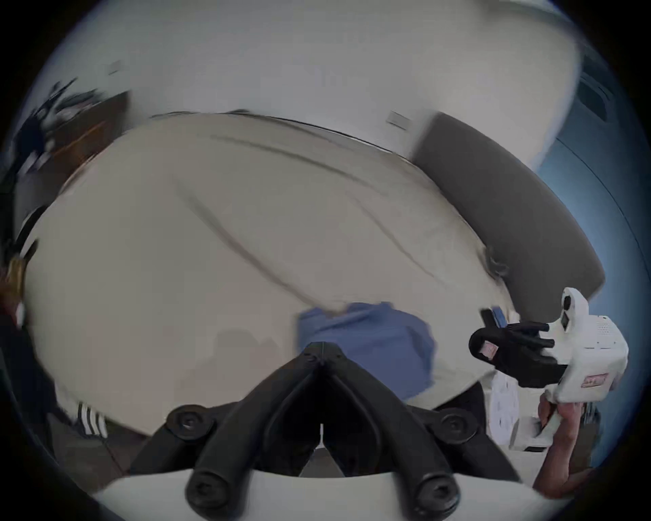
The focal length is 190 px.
From the lens, the spot at pixel [263, 408] is about 5.3 centimeters away.
The distance from the camera to the spot at pixel [406, 411] is 5.1 centimeters.
As far as I can tell, the spot at pixel [271, 406] is 5.4 centimeters from the camera.
From where the picture was taken, the spot at pixel [351, 392] is about 6.2 centimeters away.
The range from the camera to the spot at pixel [258, 410] is 5.2 centimeters.
Measured in 3D, the distance from the spot at pixel [263, 408] to the spot at pixel [351, 392] is 3.3 centimeters.
The distance separating the spot at pixel [271, 406] and the spot at pixel [406, 411] is roughly 4.8 centimeters.
